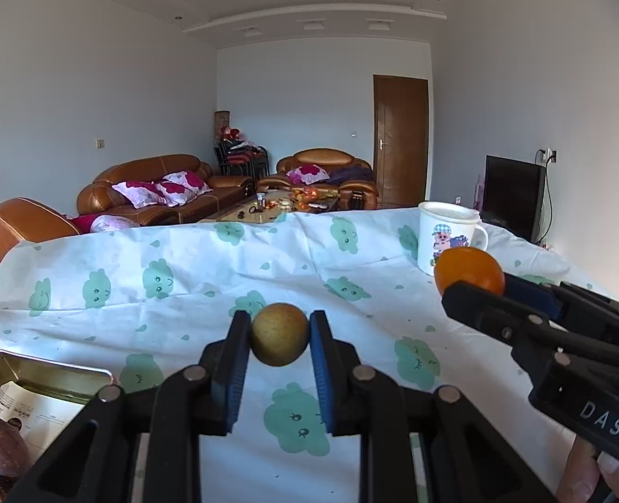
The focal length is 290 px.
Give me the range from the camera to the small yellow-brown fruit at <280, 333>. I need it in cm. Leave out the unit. 10.5
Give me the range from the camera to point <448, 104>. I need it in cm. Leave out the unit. 313.8
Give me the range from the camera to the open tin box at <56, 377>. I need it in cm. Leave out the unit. 13.9
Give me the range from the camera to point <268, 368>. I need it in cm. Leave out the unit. 22.6
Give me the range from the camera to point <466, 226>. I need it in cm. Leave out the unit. 36.0
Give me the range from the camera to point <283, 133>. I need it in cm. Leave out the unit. 425.4
